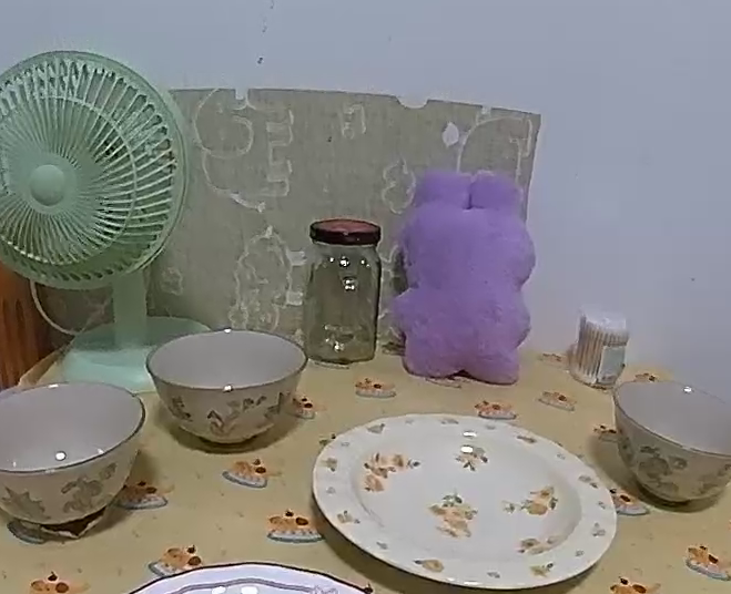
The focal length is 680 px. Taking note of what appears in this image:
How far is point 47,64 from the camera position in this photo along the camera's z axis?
1.618ft

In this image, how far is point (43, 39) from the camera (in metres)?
0.678

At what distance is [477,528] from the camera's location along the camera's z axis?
0.433m

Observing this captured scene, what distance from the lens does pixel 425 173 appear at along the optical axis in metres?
0.741

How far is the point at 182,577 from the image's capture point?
323mm

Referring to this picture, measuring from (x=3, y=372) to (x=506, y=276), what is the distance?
0.589 m

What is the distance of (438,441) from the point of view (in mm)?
510

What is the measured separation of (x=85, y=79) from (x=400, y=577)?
1.445 feet

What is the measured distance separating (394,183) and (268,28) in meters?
0.219

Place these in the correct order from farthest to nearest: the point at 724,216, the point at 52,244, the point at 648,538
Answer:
the point at 724,216 > the point at 52,244 > the point at 648,538

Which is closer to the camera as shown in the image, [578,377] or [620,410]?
[620,410]

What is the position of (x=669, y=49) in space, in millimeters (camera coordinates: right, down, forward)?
(343, -308, 702)

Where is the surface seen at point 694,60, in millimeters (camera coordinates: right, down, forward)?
(377, -302, 706)

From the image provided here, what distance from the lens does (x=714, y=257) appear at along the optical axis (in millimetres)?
771

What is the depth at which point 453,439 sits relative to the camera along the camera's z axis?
1.680 feet

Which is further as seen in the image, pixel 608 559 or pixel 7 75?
pixel 7 75

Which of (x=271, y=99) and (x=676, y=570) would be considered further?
(x=271, y=99)

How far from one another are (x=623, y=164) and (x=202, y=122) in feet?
1.527

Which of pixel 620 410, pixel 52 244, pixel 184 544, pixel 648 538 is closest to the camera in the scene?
pixel 184 544

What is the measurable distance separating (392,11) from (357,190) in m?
0.205

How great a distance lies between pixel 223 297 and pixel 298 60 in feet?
0.931

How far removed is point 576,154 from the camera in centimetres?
73.8

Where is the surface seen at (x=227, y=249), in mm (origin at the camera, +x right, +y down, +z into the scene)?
(-152, -57, 762)
